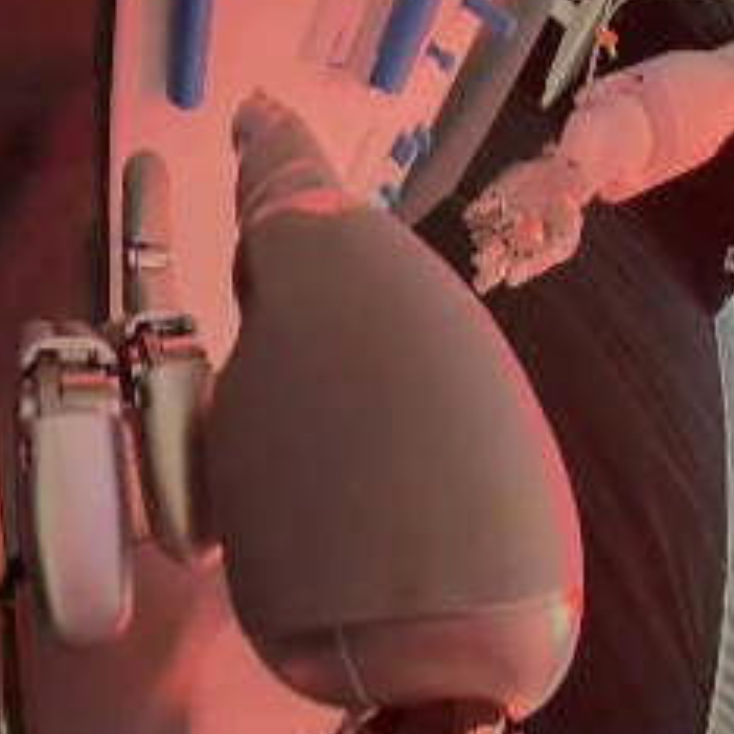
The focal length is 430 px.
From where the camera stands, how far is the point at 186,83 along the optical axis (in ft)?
0.402

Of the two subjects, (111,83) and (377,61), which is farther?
(377,61)

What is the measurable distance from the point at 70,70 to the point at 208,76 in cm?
6.2

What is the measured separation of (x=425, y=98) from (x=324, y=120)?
0.161 m

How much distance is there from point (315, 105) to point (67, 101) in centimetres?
15.3

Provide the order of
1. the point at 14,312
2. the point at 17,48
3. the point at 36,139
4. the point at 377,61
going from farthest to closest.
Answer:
the point at 377,61 > the point at 14,312 > the point at 36,139 > the point at 17,48

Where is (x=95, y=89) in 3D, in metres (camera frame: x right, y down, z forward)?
(-0.089, -0.076, 0.109)

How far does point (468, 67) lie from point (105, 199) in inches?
16.80

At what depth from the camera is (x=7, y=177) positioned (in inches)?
3.88

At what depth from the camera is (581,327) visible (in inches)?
65.27

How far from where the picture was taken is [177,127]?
151 millimetres

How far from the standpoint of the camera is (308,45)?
187 millimetres

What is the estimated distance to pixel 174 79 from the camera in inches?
4.79

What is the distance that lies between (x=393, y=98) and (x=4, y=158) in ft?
0.929

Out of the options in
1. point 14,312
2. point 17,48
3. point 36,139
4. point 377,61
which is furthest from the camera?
point 377,61

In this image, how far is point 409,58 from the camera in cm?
21.6

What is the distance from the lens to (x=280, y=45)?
171 mm

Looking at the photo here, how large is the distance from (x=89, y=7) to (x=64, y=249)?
0.086 m

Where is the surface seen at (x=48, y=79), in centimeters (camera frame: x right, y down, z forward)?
(-9.6, -7.2, 9.2)

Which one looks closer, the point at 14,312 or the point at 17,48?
the point at 17,48

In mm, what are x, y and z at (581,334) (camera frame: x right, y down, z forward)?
(864, -79, 1645)

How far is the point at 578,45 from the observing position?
1.356 meters
